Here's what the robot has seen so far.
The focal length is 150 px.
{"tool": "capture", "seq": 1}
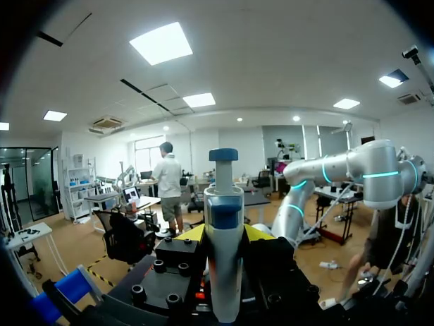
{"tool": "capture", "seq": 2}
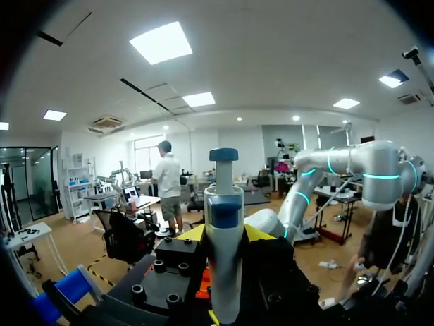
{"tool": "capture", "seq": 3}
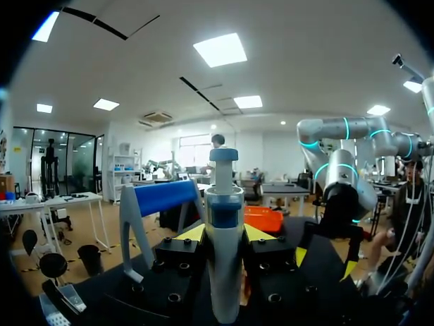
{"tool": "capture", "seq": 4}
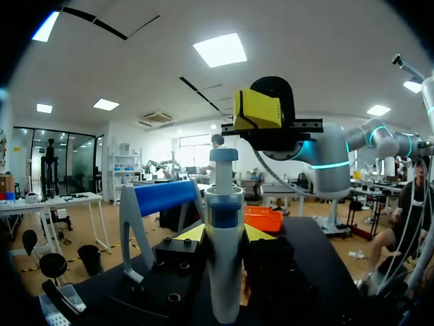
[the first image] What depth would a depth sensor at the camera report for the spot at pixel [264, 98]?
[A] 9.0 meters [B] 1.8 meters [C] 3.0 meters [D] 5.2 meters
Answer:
C
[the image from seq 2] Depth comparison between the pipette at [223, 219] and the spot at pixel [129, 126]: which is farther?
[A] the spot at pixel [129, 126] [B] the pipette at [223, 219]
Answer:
A
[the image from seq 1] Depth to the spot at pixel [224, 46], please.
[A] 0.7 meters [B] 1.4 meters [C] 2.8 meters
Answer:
B
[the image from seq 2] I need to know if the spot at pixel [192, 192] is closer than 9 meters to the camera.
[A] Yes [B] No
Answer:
A
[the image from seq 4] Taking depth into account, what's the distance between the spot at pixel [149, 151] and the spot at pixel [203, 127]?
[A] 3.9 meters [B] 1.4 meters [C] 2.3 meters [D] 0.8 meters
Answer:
C
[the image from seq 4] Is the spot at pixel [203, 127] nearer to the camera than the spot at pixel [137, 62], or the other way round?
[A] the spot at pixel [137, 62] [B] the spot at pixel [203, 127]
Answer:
A
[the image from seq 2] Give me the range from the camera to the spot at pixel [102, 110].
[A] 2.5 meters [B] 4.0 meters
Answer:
A
